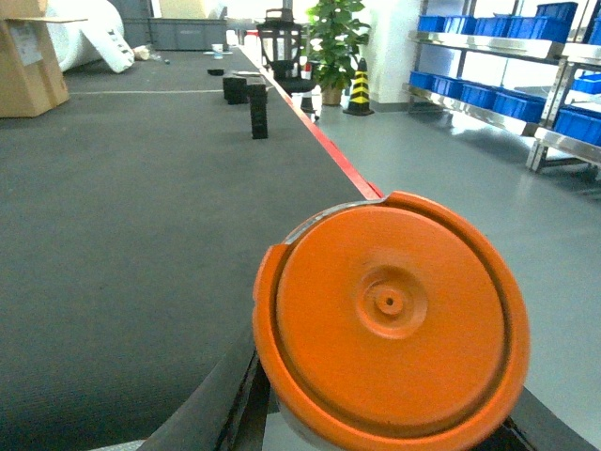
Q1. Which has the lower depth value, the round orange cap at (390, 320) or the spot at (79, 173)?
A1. The round orange cap at (390, 320).

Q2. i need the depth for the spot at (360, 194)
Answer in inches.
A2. 27.0 inches.

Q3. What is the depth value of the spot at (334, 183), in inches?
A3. 28.6 inches.

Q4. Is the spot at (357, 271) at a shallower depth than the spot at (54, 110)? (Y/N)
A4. Y.

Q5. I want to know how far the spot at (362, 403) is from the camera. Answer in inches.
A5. 2.5 inches.

